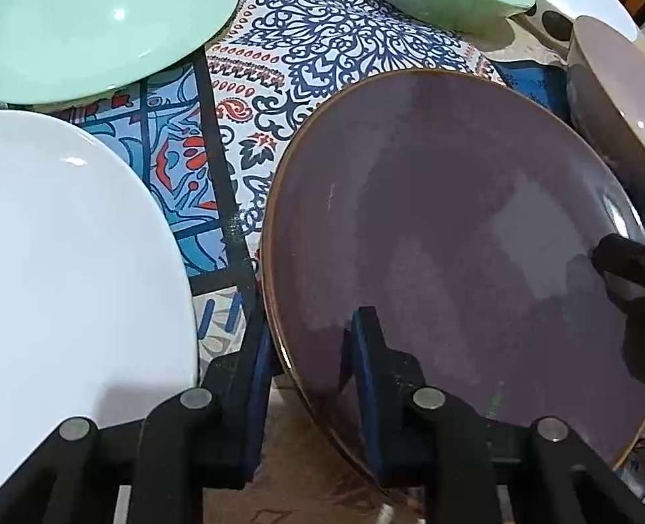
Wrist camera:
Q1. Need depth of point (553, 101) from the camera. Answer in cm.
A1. Roughly 22.2 cm.

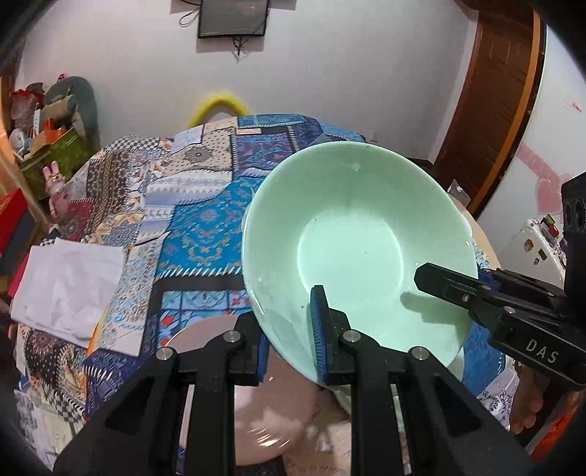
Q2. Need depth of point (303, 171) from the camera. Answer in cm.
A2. Roughly 12.6 cm.

